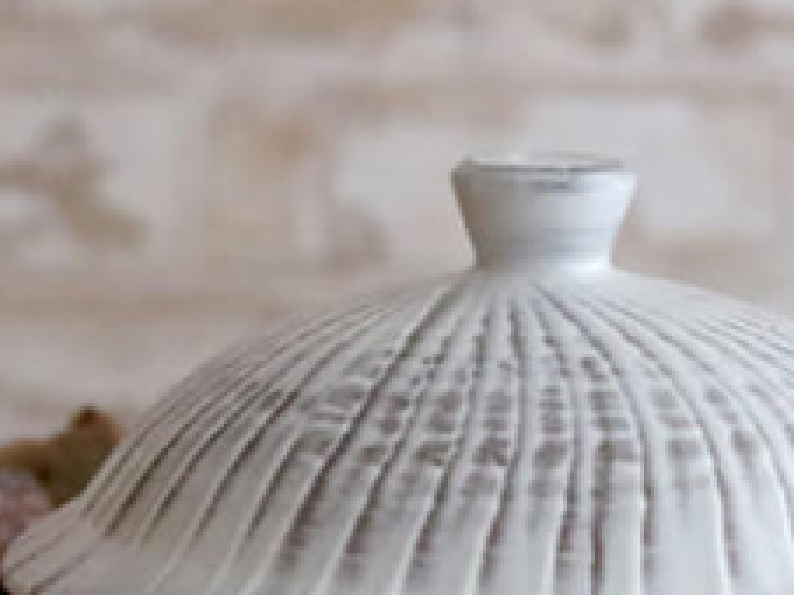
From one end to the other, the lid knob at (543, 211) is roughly 0.9 inches.
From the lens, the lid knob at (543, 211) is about 22.6 inches away.
